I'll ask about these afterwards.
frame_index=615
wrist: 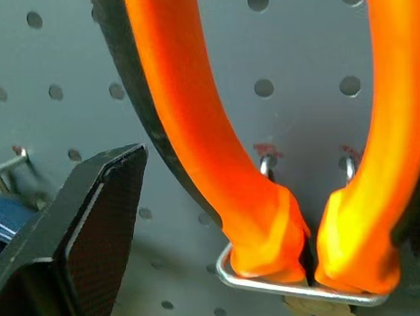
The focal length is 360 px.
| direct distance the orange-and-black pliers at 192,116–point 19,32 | 10.5 centimeters. |
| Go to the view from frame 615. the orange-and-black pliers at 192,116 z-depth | 5.8 centimeters. |
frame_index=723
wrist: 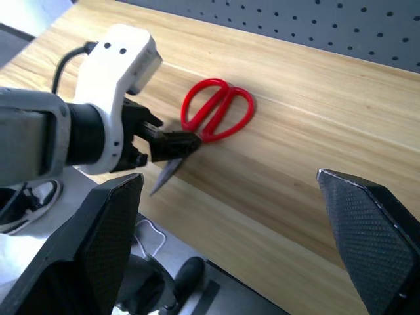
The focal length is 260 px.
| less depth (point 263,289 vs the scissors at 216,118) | Point 263,289. |
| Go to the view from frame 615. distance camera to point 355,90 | 10.9 centimeters. |
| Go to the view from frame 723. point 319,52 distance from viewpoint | 31.9 centimeters. |
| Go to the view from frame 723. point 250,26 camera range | 37.3 centimeters. |
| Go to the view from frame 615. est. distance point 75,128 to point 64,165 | 2.0 centimeters. |
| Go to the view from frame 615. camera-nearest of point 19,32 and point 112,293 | Point 112,293. |
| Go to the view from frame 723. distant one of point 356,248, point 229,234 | Point 229,234. |
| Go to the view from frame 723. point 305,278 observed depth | 21.7 centimeters. |
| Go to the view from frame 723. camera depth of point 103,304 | 6.8 centimeters. |
